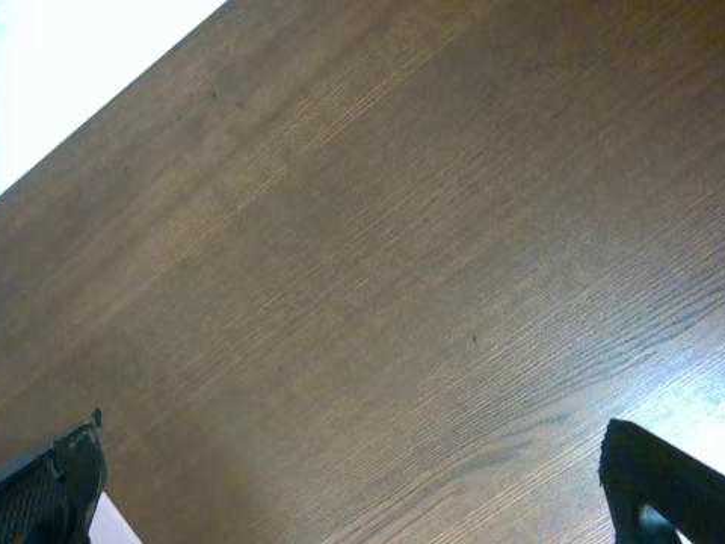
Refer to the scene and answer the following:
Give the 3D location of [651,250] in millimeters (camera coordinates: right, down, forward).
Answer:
(207, -16, 360)

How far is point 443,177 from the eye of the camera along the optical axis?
37.5 cm

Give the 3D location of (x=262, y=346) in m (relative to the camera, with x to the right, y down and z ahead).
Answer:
(-0.079, 0.059, 0.382)

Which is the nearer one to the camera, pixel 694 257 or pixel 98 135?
pixel 694 257

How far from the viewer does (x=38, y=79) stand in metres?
0.34

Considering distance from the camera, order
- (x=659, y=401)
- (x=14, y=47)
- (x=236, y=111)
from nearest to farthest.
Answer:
(x=14, y=47)
(x=659, y=401)
(x=236, y=111)

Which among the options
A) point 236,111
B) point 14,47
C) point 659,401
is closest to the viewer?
point 14,47

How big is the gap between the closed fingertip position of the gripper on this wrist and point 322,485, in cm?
30.9

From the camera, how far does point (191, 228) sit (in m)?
0.39

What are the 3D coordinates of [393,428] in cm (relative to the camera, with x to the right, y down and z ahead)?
(2.3, 11.8, 37.1)

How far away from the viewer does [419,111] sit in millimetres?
378

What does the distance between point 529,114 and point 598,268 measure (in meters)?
0.12

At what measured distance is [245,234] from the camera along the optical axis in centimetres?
38.7

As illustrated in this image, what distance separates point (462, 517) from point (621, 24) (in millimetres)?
382

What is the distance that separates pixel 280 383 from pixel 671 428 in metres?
0.28

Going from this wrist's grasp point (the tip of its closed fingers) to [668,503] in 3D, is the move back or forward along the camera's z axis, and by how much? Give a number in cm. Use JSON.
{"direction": "back", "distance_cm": 1.7}

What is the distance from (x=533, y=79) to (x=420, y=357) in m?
0.23

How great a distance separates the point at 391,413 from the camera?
37.2 centimetres

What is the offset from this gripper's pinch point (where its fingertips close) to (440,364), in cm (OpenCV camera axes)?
(6.2, 3.5, 27.5)

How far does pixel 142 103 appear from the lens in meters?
0.40

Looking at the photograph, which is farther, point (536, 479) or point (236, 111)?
point (236, 111)

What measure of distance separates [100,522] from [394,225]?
0.34m

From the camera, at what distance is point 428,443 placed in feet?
1.21

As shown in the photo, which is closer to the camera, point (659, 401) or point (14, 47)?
point (14, 47)

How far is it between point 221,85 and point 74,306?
22.0cm

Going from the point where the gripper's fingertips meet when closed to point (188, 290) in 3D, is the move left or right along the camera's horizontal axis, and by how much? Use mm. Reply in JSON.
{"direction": "left", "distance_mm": 136}

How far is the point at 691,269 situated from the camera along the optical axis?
0.36 meters
